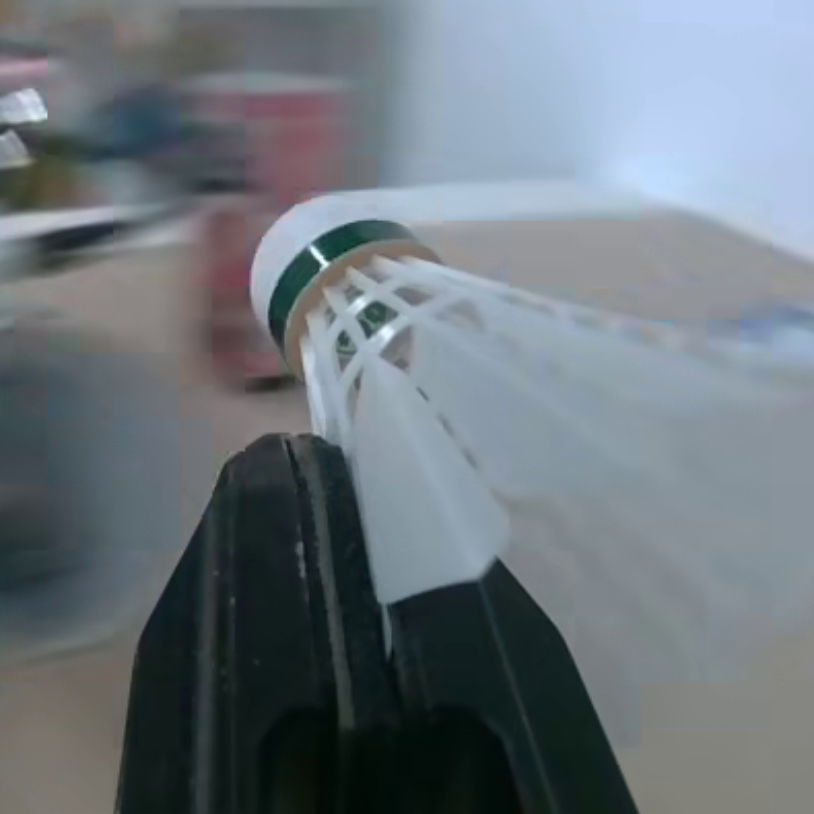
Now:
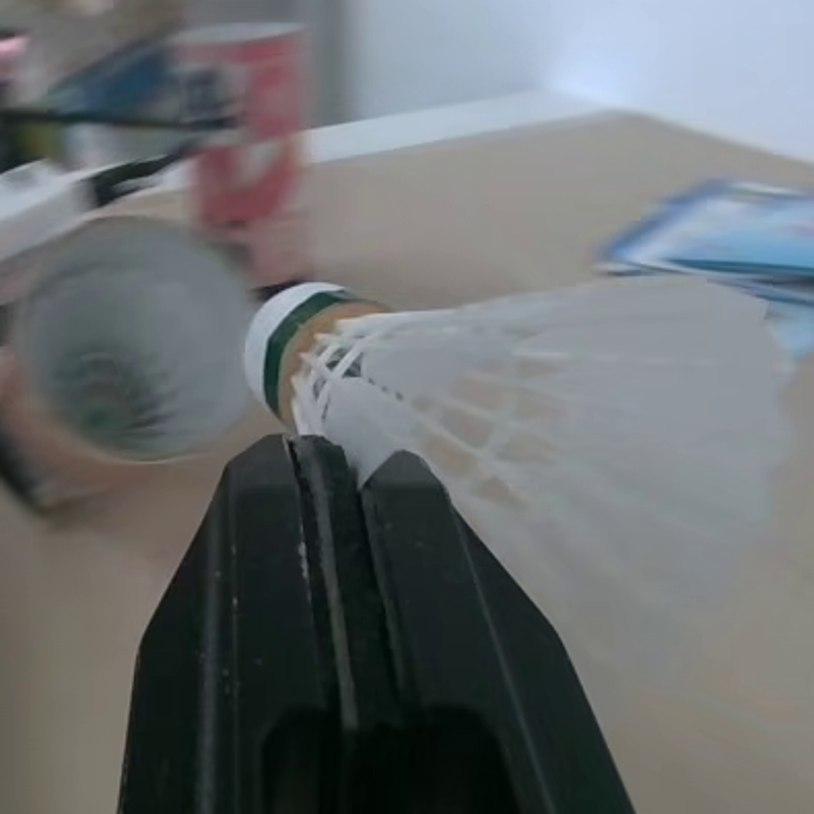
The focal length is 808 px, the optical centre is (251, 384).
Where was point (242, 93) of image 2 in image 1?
[273, 152]
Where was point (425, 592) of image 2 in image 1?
on the gripper
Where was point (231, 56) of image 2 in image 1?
[268, 109]
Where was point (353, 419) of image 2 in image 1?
moved
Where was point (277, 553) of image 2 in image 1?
on the gripper
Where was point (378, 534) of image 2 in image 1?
on the gripper
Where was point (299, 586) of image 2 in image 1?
on the gripper
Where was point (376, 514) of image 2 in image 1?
on the gripper
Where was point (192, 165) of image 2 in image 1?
[205, 225]
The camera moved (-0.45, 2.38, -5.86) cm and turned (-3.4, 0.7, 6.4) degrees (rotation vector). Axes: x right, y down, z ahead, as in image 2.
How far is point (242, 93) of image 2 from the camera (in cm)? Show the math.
Match in image 1: (273, 152)
Lens distortion: small
With the camera's turn undone = (273, 152) rotated by (3.4, -0.7, -6.4) degrees = (234, 99)
Disparity in x = 234 - 242 = -8 px, too small to triangulate
Depth by eye ~ 43.7 cm
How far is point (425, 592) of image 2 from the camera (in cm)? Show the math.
Match in image 1: it moves with the camera, so can't triangulate
Depth by eye ~ 6.3 cm
